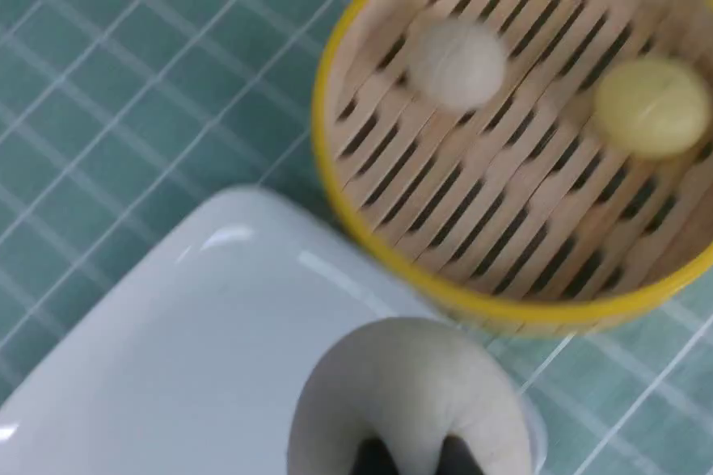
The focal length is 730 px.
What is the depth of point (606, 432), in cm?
37.9
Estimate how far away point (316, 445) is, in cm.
12.8
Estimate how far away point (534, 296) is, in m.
0.370
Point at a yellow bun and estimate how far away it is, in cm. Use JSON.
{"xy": [651, 111], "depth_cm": 35.0}
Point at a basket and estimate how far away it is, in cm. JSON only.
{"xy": [550, 233], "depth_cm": 37.6}
